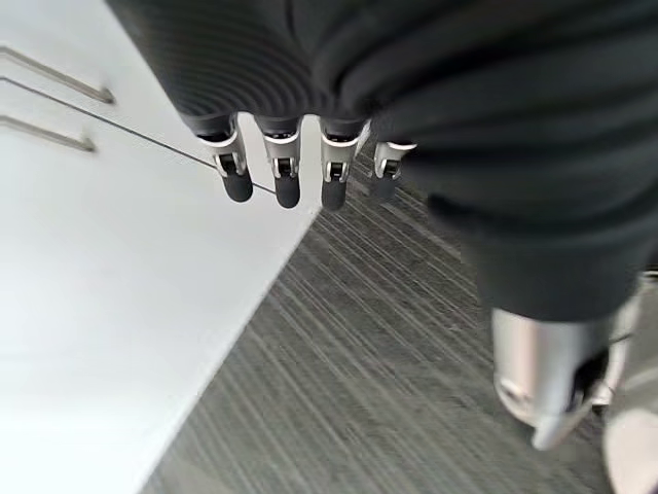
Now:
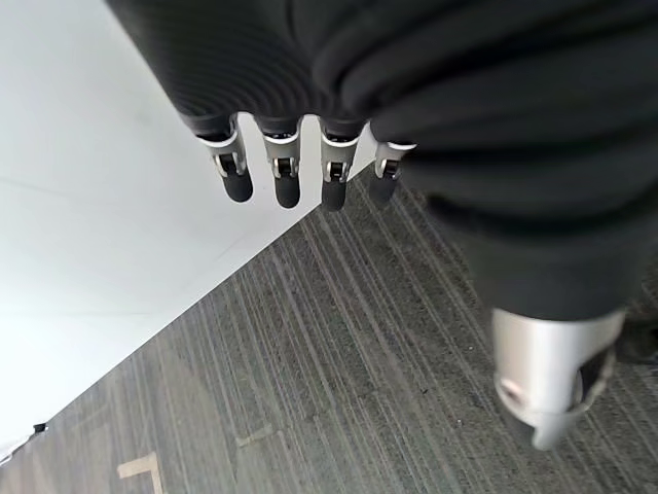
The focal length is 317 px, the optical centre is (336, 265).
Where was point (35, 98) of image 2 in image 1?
[17, 277]
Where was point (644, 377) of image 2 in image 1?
hidden
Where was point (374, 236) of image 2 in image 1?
[333, 288]
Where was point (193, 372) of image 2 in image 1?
[209, 473]
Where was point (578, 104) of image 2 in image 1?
on the gripper
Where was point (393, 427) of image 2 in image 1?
[405, 454]
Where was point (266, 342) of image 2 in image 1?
[270, 417]
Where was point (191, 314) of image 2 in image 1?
[192, 416]
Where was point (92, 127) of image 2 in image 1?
[67, 283]
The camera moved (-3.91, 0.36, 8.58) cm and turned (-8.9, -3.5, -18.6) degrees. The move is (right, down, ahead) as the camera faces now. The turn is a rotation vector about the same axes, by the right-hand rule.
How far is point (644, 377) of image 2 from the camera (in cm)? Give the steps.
In image 1: hidden, so can't triangulate
Depth ≈ 40.1 cm
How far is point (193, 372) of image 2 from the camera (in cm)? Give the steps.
In image 1: (209, 473)
Lens distortion: small
Corrected for the turn = (209, 473) rotated by (8.9, 3.5, 18.6) degrees = (193, 363)
Disparity in y = 363 − 372 = -9 px, too small to triangulate
Depth ≈ 92.2 cm
